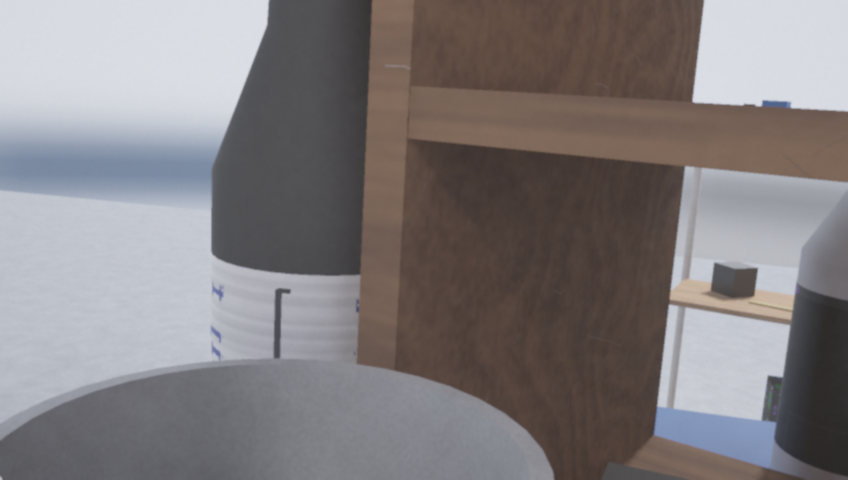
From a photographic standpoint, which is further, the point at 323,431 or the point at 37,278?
the point at 37,278

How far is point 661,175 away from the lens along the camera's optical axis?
32.9 centimetres

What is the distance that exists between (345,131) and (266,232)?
0.032m

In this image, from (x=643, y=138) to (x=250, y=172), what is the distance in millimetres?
99

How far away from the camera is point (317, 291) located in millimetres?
205

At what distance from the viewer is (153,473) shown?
0.133m

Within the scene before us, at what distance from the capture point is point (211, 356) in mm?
226

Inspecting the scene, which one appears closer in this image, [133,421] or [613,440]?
[133,421]

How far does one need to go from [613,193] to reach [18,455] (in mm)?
222

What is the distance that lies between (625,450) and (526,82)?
0.188 m

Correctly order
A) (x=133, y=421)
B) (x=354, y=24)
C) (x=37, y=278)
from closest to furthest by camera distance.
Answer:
(x=133, y=421), (x=354, y=24), (x=37, y=278)

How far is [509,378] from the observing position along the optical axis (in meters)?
0.243

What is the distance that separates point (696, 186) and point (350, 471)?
4.256ft

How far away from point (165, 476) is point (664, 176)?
252 millimetres

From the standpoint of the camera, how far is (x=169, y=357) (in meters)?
2.440

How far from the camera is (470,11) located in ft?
0.642

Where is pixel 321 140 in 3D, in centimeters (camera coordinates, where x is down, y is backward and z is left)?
(-2.5, -20.2, 2.5)

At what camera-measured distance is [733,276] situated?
1.253 meters

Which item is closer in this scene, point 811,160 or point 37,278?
point 811,160

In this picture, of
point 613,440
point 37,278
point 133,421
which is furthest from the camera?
point 37,278

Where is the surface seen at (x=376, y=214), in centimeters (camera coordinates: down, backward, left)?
(-0.6, -19.0, 1.1)

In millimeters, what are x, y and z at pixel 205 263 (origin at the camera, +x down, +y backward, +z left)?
(107, -3687, 992)

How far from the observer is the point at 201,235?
4326 millimetres
